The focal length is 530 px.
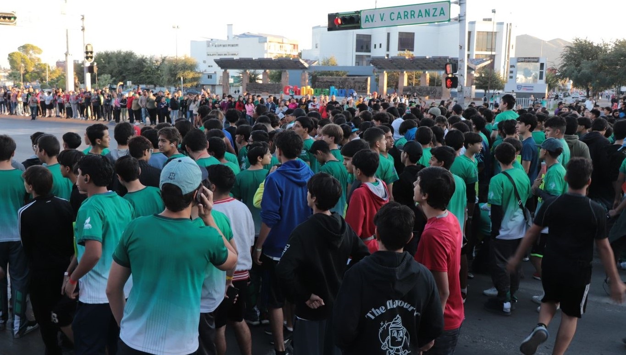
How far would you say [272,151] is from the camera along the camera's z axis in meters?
7.68

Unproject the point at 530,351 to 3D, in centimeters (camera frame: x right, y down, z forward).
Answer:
(182, 145, 443)

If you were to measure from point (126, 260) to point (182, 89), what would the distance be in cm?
6086

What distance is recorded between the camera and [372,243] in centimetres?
449

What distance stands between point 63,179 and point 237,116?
491cm

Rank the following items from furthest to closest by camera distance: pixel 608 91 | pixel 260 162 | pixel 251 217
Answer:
1. pixel 608 91
2. pixel 260 162
3. pixel 251 217

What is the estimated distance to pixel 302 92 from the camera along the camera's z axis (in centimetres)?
4716

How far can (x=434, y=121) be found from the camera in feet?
31.0

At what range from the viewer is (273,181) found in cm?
466

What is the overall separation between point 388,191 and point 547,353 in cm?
222

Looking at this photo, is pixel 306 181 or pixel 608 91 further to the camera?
pixel 608 91

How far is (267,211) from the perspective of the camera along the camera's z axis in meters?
4.62

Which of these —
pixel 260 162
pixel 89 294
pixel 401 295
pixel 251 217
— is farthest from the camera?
pixel 260 162

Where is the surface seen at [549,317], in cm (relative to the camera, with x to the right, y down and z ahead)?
(203, 120, 455)

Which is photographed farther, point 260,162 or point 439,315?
point 260,162

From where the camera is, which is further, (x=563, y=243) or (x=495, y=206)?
(x=495, y=206)

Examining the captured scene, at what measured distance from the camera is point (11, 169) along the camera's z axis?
16.5ft

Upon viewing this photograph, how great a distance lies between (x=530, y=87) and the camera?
180ft

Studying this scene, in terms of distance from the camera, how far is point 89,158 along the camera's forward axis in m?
3.80

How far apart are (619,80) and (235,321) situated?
45670 millimetres

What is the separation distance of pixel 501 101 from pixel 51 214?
8.46 m

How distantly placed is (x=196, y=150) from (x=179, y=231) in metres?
2.92

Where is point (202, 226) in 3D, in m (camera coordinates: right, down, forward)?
(-0.63, 0.28, 3.03)
